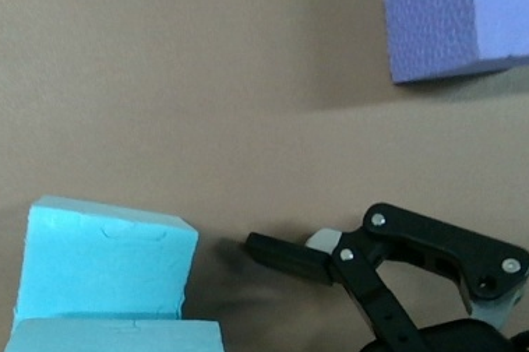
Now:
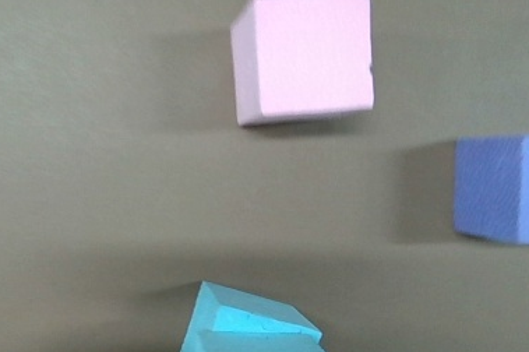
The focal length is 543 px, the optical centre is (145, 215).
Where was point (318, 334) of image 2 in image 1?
[193, 235]
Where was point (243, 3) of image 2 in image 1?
out of view
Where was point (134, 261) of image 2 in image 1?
out of view
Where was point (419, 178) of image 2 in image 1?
[335, 13]
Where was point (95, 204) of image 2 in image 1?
out of view
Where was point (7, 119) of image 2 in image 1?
out of view
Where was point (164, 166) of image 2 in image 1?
out of view
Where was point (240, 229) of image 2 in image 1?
[90, 113]
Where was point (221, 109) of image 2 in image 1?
out of view
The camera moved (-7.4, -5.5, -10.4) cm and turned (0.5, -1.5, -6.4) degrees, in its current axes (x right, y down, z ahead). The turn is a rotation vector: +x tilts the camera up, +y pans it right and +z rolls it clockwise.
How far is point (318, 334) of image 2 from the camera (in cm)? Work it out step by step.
Same point in image 1: (193, 235)
Lens distortion: small
With the camera's turn undone = (193, 235) rotated by (-0.5, 1.5, 6.4) degrees = (205, 246)
Parallax in x = 205 − 318 = -113 px
Pixels from centre = 205 − 145 = 60 px
Depth = (focal length × move right − pixels from centre × move ahead) ÷ parallax = (543 × (-7.4) − 60 × (-10.4)) ÷ (-113) = (-4018.2 − (-624)) ÷ (-113) = -3394.2 ÷ (-113) = 30.0 cm
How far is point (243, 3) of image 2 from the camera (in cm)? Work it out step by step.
Same point in image 1: out of view, so can't triangulate
Depth by eye ≈ 33.3 cm
